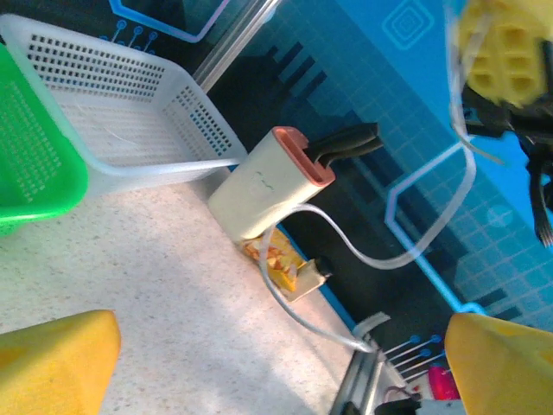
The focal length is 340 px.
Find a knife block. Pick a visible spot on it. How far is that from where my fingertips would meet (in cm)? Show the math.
Where the fingertips would meet: at (281, 330), depth ≈ 9.3 cm
Knife block: at (277, 177), depth ≈ 57.0 cm
Ahead = object depth − fingertip depth = 57.0 − 9.3 = 47.7 cm
Right of the fingertips ≈ 0.1 cm
Down from the fingertips ≈ -8.4 cm
Total distance = √(ahead² + right² + down²) = √(47.7² + 0.1² + (-8.4)²) = 48.4 cm
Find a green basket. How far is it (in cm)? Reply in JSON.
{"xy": [43, 172], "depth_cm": 37.8}
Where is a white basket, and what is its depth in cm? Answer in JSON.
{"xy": [144, 129], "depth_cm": 64.8}
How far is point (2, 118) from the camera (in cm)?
39.8
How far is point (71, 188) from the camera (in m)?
0.351
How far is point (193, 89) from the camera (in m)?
0.692
